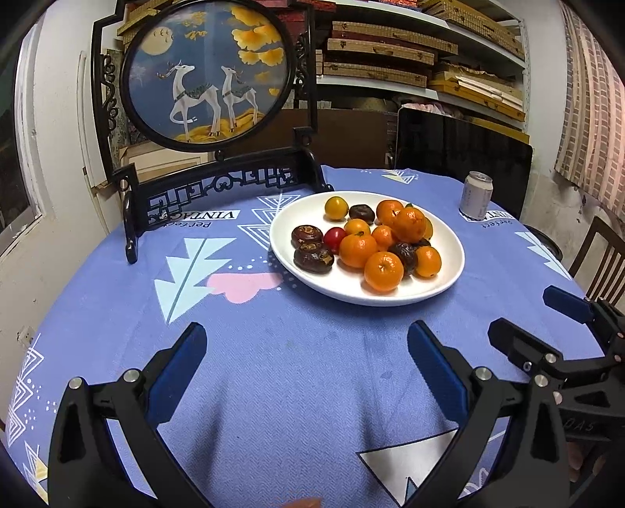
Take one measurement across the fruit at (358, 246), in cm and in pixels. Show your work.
Real size ≈ 4.5 cm
Opposite edges: (344, 264), (369, 234)
Apparent size = √((369 - 344)² + (264 - 234)²) = 39 px
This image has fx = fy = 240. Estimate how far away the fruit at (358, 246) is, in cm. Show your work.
Depth = focal length · real size / apparent size = 240 · 4.5 / 39 = 27.7 cm
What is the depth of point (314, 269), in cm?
26.2
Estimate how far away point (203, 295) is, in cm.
25.0
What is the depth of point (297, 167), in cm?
47.1
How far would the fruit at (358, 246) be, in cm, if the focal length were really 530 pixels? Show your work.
Depth = focal length · real size / apparent size = 530 · 4.5 / 39 = 61.2 cm
